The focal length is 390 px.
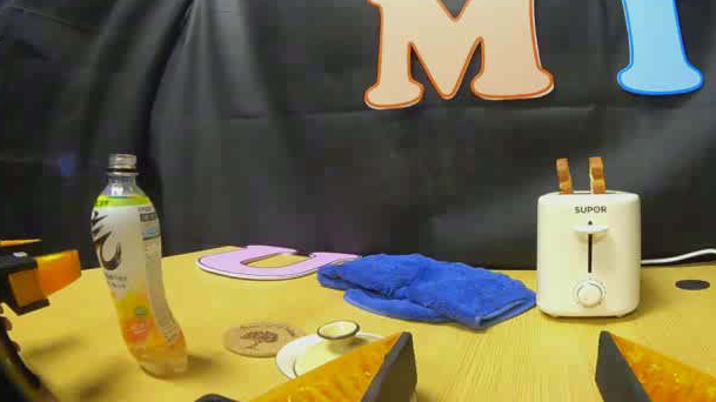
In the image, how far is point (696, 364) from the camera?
0.688 ft

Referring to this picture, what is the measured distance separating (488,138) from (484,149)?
0.03 metres

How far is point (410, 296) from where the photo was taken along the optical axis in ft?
1.70

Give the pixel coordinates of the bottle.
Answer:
(136, 274)

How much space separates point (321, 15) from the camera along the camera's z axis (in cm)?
87.7

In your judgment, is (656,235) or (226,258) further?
(226,258)

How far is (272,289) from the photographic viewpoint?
0.66 m

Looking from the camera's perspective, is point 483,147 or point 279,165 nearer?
point 483,147

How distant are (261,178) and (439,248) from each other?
1.734 ft

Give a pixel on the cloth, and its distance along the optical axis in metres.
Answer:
(423, 292), 0.502 metres

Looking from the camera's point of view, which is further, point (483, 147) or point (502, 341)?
point (483, 147)

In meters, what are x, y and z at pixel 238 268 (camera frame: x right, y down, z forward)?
(-0.268, 0.160, 0.780)

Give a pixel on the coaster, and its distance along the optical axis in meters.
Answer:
[260, 336], 0.417 meters

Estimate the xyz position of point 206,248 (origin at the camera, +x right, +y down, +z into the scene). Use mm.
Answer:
(-483, 164, 1103)

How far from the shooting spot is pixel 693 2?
0.43m

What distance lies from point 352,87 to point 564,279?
66.7 cm

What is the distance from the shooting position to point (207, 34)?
1.11 meters

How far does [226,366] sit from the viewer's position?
0.35 m

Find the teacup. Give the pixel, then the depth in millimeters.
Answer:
(333, 336), 241 millimeters

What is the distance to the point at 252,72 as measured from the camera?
3.361 feet

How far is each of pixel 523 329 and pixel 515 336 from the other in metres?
0.02
